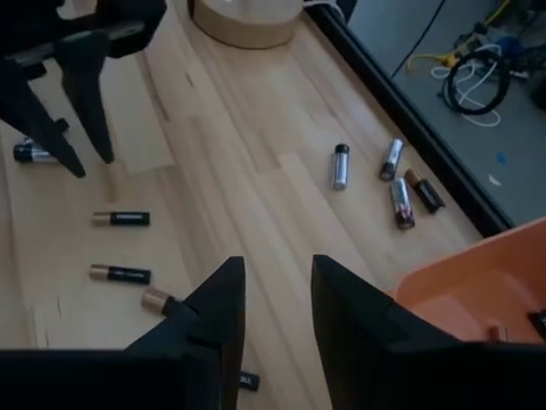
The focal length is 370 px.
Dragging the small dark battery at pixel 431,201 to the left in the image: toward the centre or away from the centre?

Toward the centre.

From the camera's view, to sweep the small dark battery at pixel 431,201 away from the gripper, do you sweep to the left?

No.

